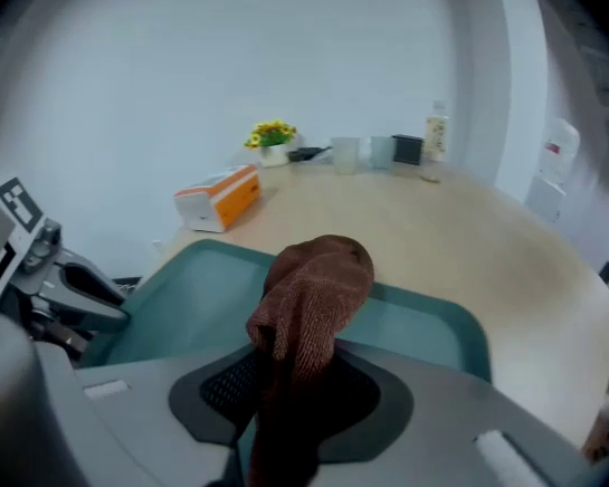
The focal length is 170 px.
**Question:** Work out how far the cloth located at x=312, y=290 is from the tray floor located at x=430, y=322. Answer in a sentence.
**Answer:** Taking depth into account, the cloth located at x=312, y=290 and the tray floor located at x=430, y=322 are 0.119 m apart.

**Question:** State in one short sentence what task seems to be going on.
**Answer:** A gripper seems to be picking up or moving a brown cloth over a green tray.

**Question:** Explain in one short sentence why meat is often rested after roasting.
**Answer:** Resting lets the juices settle back through the meat, so less runs out when it is carved.

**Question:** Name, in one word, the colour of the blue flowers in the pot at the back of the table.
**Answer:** Yellow

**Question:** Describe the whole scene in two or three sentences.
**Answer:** A gripper is holding a brown cloth above a green tray on a light wooden table with a rounded edge. Further back on the table are an orange and white box, a small pot of flowers, two cups, a dark box-shaped item and a clear bottle. The walls behind are plain and pale, and part of another robotic device is visible on the left.

